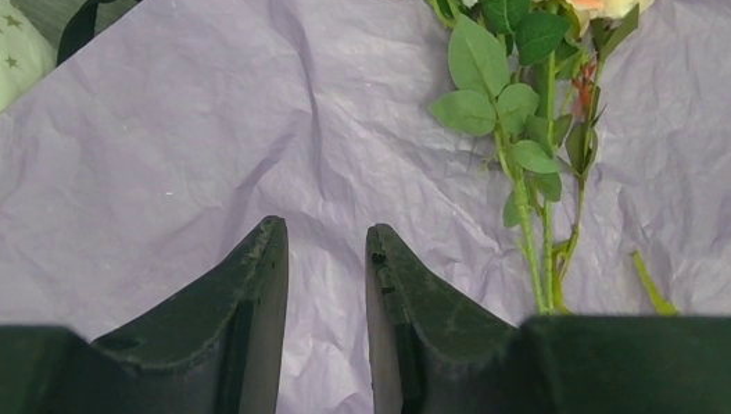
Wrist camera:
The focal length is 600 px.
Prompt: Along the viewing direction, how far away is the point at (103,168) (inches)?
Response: 11.6 inches

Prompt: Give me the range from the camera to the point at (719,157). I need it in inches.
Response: 16.5 inches

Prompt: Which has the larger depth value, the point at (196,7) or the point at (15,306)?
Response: the point at (196,7)

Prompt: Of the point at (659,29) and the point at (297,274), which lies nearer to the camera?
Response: the point at (297,274)

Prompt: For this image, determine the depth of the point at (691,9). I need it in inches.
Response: 16.5 inches

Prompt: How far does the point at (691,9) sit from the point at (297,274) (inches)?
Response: 13.0 inches

